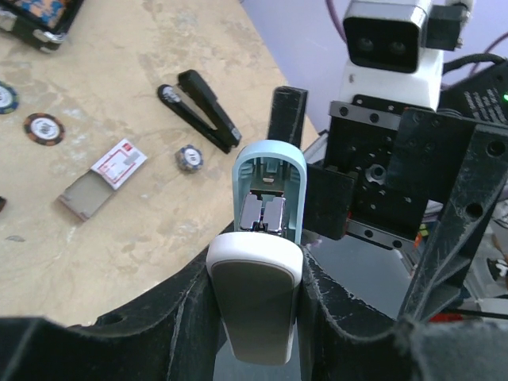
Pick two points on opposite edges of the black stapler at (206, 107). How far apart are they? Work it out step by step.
True size: about 6.6 cm
Opposite edges: (189, 125), (217, 97)
Size in pixels = sqrt((217 - 189)^2 + (125 - 97)^2) = 40 px
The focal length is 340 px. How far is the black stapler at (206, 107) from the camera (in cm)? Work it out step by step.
Distance from the camera = focal length * true size / size in pixels = 340 * 6.6 / 40 = 56.1 cm
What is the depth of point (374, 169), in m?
0.230
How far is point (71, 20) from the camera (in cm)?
41.9
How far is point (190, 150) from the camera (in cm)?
51.4
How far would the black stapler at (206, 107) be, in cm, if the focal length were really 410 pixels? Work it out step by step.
Distance from the camera = focal length * true size / size in pixels = 410 * 6.6 / 40 = 67.7 cm
